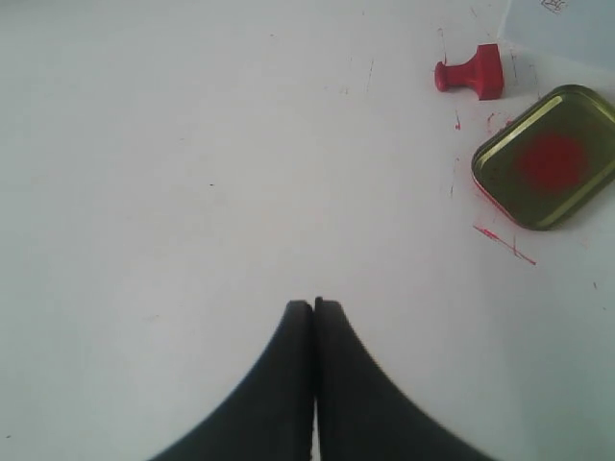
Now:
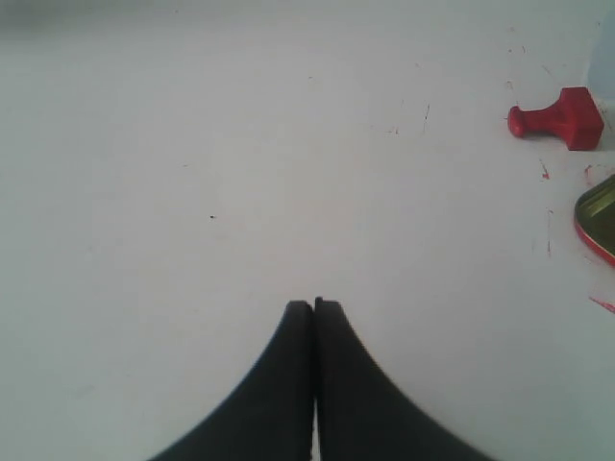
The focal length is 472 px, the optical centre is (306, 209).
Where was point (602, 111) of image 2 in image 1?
[511, 59]
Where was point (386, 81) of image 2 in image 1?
[338, 34]
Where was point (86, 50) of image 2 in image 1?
[66, 18]
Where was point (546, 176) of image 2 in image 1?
[458, 127]
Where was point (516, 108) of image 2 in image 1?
[441, 63]
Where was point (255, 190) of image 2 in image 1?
[241, 160]
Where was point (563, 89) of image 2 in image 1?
[479, 46]
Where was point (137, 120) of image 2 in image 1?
[134, 98]
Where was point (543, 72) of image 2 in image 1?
[470, 15]
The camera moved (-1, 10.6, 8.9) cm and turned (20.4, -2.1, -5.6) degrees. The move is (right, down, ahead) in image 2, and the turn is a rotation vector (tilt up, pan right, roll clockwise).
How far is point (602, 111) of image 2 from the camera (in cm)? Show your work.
Match in image 1: (511, 59)
Lens distortion: small
Corrected for the turn = (511, 59) rotated by (-20.4, 2.1, 5.6) degrees = (529, 251)
Disparity in y = 251 - 111 = 140 px
Pixels from centre = 251 - 209 = 42 px
Depth = (focal length · move down - pixels from centre · move ahead) / disparity = (472 · 10.6 - 42 · 8.9) / 140 = (5003.2 - 373.8) / 140 = 4629.4 / 140 = 33.1 cm
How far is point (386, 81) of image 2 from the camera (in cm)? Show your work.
Match in image 1: (338, 34)
Lens distortion: small
Corrected for the turn = (338, 34) rotated by (-20.4, 2.1, 5.6) degrees = (361, 213)
Disparity in y = 213 - 81 = 132 px
Pixels from centre = 213 - 209 = 4 px
Depth = (focal length · move down - pixels from centre · move ahead) / disparity = (472 · 10.6 - 4 · 8.9) / 132 = (5003.2 - 35.6) / 132 = 4967.6 / 132 = 37.6 cm
